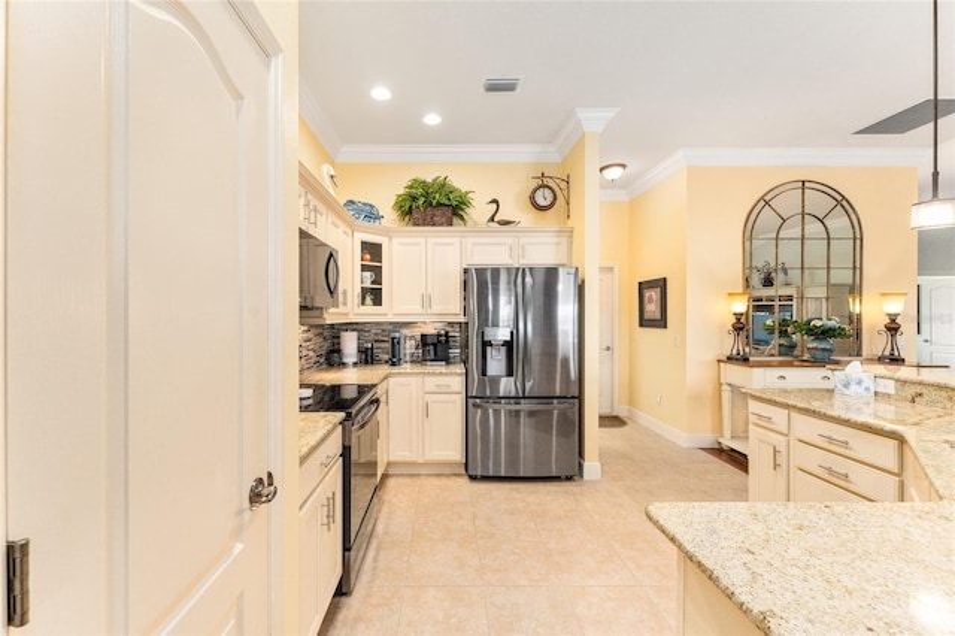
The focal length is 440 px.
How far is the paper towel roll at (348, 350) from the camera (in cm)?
401.2
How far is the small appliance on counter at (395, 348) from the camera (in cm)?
419.9
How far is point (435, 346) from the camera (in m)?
4.270
